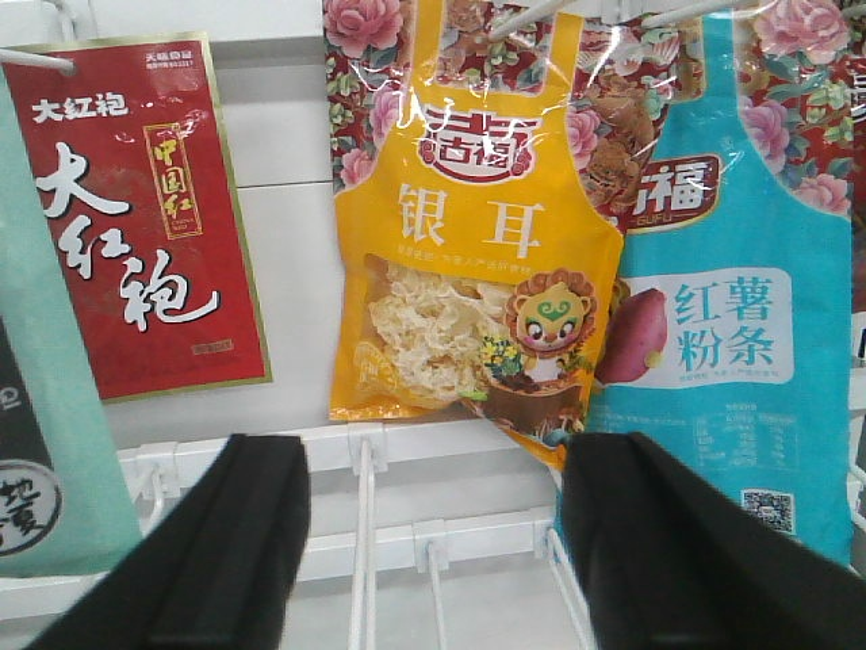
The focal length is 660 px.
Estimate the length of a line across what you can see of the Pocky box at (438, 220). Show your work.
True size ≈ 18.4 cm
Opposite edges: (335, 204), (620, 248)
Size in the image = √((620 − 335)² + (248 − 204)²) = 288 px
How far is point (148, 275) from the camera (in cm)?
40.5
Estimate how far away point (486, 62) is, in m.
0.380
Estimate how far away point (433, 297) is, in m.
0.418
